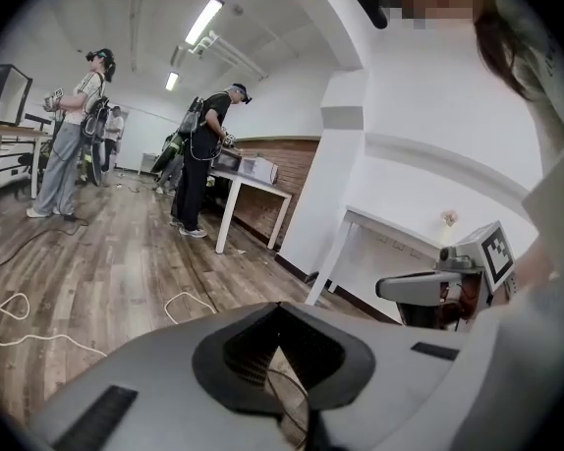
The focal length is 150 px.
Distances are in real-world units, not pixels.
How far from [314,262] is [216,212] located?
2.161 metres

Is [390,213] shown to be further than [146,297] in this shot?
Yes

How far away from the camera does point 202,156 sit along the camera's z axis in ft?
4.071

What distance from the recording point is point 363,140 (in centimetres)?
116.1

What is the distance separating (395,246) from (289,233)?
0.968 metres

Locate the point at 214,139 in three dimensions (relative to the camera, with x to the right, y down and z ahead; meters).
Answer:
(-0.659, -0.857, 1.261)

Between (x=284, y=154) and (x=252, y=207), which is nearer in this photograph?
(x=284, y=154)

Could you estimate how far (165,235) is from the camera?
4.088 feet

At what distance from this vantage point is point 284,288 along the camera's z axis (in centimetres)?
118.1

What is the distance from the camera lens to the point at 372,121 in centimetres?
106.4

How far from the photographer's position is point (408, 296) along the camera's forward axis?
4.94 inches

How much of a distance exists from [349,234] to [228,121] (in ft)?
11.390

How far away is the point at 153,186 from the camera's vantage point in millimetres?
2993

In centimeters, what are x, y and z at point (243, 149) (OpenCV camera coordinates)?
(-73.5, -145.1, 259.7)

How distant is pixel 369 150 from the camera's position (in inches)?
48.50

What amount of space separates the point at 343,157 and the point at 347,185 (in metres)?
0.267

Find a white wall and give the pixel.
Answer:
(435, 111)

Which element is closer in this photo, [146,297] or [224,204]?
[146,297]
